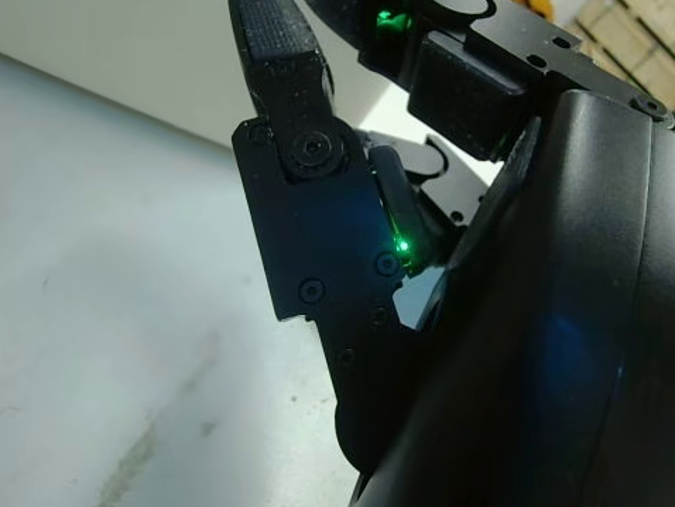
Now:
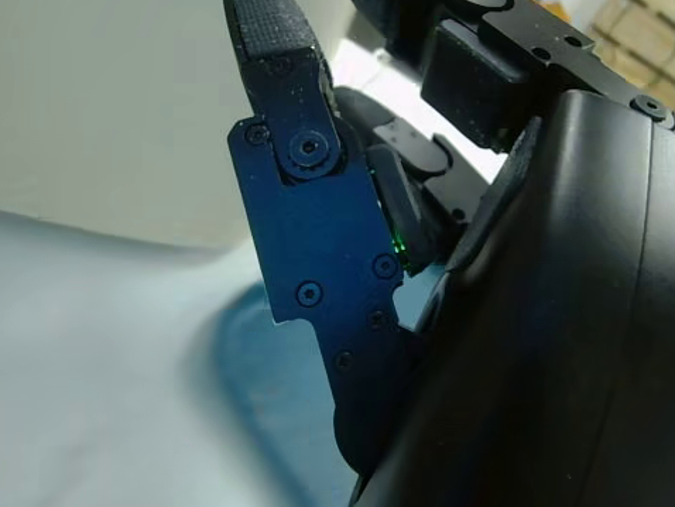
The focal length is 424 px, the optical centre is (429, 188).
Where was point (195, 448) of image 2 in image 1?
hidden
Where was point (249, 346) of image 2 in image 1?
hidden
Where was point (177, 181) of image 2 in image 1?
hidden
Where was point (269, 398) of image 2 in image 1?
hidden
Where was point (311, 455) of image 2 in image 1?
hidden
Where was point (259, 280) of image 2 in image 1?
hidden
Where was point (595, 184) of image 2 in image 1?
on the gripper
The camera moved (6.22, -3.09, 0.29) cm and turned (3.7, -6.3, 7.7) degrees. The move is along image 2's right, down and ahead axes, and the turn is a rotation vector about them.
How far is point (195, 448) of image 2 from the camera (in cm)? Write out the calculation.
Same point in image 1: hidden, so can't triangulate
Depth ≈ 16.6 cm
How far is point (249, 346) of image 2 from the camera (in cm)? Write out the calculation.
Same point in image 1: hidden, so can't triangulate
Depth ≈ 20.4 cm
